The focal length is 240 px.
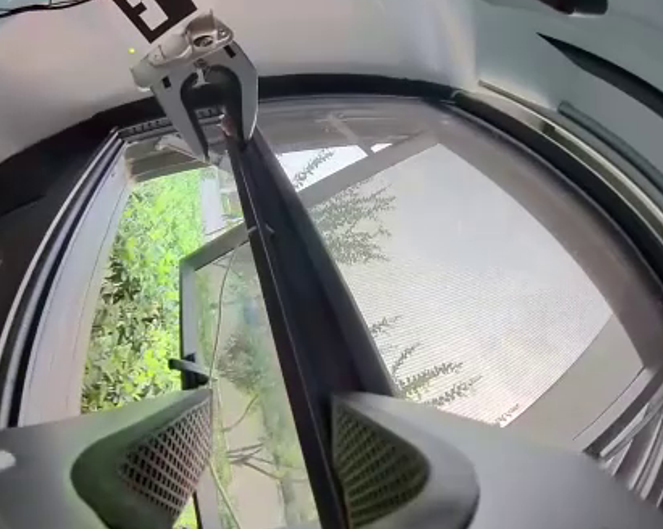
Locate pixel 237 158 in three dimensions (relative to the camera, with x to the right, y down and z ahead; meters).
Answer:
(-0.089, -0.107, 0.221)

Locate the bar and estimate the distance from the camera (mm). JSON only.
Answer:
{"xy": [284, 263], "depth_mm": 124}

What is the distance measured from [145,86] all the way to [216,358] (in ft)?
1.541

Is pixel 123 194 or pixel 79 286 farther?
pixel 123 194

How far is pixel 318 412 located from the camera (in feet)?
0.307

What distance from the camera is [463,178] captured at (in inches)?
20.64

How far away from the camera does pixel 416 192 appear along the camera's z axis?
534 millimetres

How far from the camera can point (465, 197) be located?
497mm

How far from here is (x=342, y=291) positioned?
120 mm

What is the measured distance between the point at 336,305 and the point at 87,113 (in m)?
0.533

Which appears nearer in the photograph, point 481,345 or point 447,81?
point 481,345

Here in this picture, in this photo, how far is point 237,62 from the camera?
0.191 metres

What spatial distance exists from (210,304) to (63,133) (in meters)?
0.485

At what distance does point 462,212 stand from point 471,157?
164mm

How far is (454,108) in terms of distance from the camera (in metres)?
0.531

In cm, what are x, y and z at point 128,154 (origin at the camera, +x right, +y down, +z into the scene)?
(-35.9, -21.4, 32.9)

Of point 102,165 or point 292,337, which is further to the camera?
point 102,165

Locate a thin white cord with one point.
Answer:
(236, 521)

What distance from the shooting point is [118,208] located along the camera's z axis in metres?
0.322
